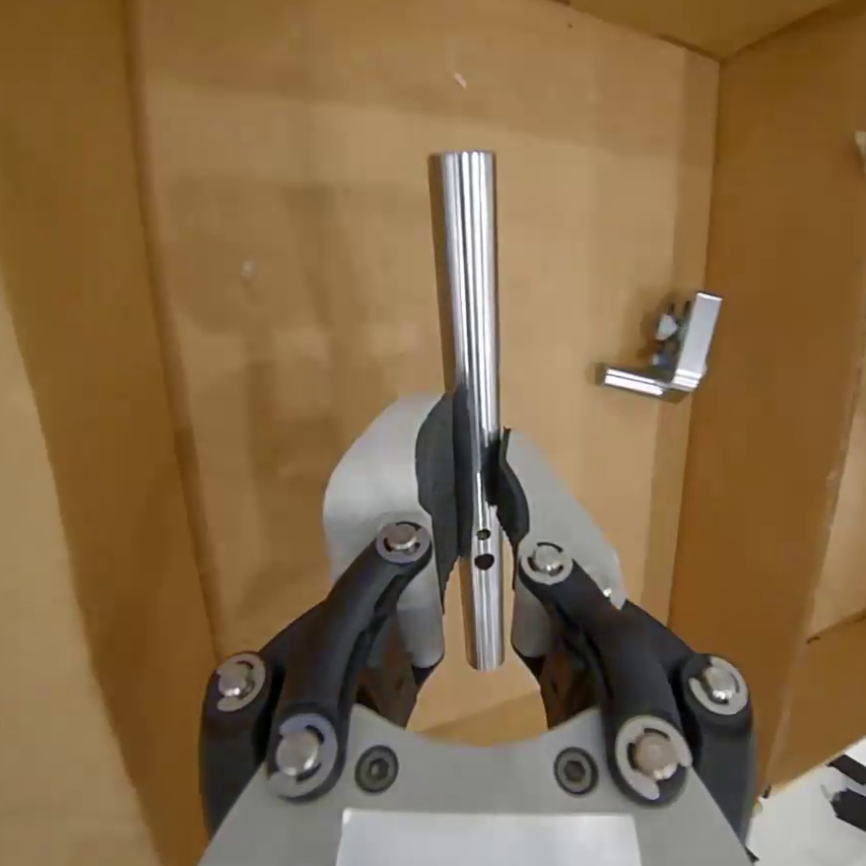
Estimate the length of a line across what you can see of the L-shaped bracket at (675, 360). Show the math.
True span ≈ 2.7 cm
Opposite edges: (654, 335), (697, 386)
Span in pixels = √((697 - 654)² + (386 - 335)²) = 67 px
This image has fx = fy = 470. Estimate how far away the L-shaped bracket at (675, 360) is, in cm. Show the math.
Distance = focal length × true span / span in pixels = 470 × 2.7 / 67 = 18.9 cm
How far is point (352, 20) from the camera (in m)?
0.123
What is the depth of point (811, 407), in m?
0.170
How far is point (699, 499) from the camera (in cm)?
21.8
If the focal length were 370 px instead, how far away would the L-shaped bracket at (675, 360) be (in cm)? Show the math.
Distance = focal length × true span / span in pixels = 370 × 2.7 / 67 = 14.9 cm
